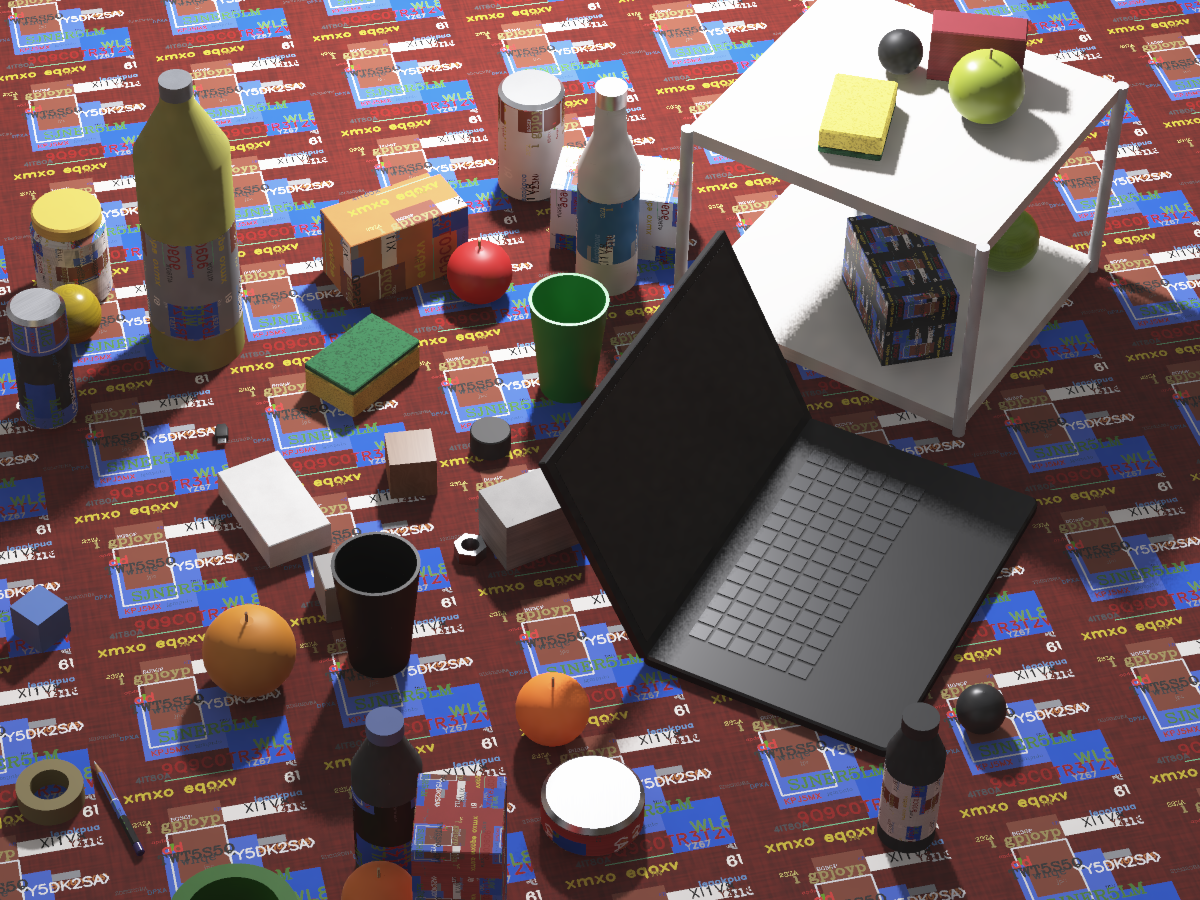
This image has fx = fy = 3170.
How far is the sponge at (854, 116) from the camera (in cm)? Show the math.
True size ≈ 6.1 cm
Edges: (824, 111), (890, 122)
Size in pixels = sqrt((890 - 824)^2 + (122 - 111)^2) = 67 px
Distance from the camera = focal length * true size / size in pixels = 3170 * 6.1 / 67 = 288.6 cm
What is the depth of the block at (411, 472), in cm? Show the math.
True size ≈ 5.9 cm
Edges: (407, 431), (414, 496)
Size in pixels = sqrt((414 - 407)^2 + (496 - 431)^2) = 65 px
Distance from the camera = focal length * true size / size in pixels = 3170 * 5.9 / 65 = 287.7 cm
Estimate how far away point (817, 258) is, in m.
3.110
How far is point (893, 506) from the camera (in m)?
2.865
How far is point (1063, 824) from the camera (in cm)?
261.5
